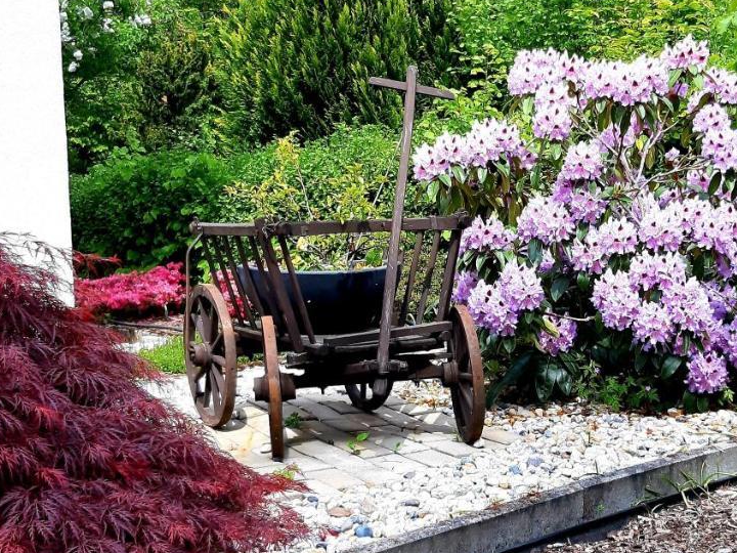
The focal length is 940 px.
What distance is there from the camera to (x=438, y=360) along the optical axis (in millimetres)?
4776

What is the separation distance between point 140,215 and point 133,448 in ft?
21.1

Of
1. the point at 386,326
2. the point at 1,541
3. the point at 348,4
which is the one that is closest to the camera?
the point at 1,541

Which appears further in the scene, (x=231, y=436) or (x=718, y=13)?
(x=718, y=13)

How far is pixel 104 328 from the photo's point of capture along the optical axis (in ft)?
9.56

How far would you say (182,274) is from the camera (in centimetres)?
822

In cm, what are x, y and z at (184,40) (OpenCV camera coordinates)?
(-238, -306, 1240)

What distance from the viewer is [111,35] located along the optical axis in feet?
41.7

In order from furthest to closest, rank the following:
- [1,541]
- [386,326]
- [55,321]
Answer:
[386,326] → [55,321] → [1,541]

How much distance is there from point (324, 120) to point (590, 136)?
537cm

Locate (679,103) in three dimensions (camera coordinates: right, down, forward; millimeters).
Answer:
(1495, -829, 4499)

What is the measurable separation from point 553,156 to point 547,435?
53.8 inches

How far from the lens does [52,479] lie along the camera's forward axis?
2.34 meters

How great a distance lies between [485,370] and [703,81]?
5.72 feet

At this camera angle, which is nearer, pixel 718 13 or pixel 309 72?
pixel 718 13

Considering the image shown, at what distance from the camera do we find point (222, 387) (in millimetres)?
4095

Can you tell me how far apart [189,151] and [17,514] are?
9334 mm

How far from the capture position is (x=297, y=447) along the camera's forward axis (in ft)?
12.9

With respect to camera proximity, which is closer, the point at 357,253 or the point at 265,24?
the point at 357,253

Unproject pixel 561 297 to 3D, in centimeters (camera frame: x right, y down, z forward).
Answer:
(95, 10, 458)

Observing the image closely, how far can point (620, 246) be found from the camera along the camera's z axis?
13.9ft

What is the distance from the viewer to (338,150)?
24.1ft

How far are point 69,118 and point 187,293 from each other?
9.80m
